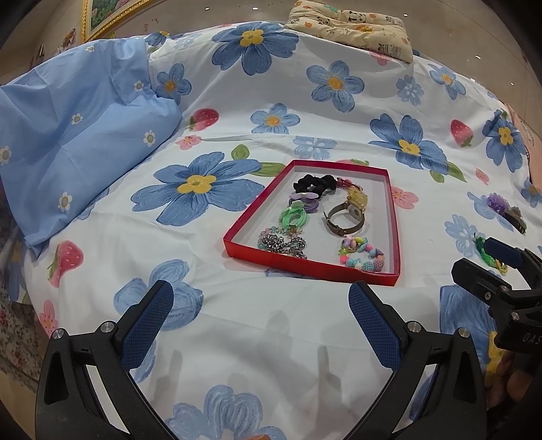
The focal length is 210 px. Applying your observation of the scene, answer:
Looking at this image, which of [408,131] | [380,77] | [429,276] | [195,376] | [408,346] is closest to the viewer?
[408,346]

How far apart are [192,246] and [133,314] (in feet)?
0.676

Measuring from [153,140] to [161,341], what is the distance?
0.585 m

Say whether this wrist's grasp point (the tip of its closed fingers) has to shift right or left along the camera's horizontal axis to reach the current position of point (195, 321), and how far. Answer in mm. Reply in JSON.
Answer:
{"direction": "left", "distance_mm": 54}

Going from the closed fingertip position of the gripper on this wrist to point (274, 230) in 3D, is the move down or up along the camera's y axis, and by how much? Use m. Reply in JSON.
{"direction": "up", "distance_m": 0.024}

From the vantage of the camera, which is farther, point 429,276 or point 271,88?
point 271,88

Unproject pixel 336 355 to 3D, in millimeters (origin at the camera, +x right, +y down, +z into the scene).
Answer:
(55, 97, 123)

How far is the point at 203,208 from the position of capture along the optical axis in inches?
13.61

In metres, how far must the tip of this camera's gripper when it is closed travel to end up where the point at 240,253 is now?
0.123

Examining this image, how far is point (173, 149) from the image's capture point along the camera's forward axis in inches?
21.64

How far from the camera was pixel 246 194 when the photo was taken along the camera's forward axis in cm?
37.6

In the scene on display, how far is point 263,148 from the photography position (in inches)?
20.47

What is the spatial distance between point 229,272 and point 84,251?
0.281 meters

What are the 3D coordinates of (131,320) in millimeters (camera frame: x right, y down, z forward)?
(-54, 40, 68)

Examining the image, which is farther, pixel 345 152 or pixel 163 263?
pixel 345 152

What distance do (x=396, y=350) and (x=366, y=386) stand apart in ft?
0.279

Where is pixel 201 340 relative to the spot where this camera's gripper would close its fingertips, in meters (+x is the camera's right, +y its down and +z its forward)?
(-0.047, 0.059, 0.011)

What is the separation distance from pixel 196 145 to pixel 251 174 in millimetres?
247

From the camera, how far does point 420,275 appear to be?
0.192 metres

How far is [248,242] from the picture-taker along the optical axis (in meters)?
0.279

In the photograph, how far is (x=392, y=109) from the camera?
494 millimetres

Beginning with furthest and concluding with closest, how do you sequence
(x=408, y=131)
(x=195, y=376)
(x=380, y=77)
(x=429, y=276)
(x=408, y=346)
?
1. (x=408, y=131)
2. (x=380, y=77)
3. (x=429, y=276)
4. (x=195, y=376)
5. (x=408, y=346)

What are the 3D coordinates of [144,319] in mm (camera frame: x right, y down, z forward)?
(-50, 42, 73)

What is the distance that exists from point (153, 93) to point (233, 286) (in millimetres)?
800

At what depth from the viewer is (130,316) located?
70mm

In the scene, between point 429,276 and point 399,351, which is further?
point 429,276

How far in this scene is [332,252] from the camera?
0.827ft
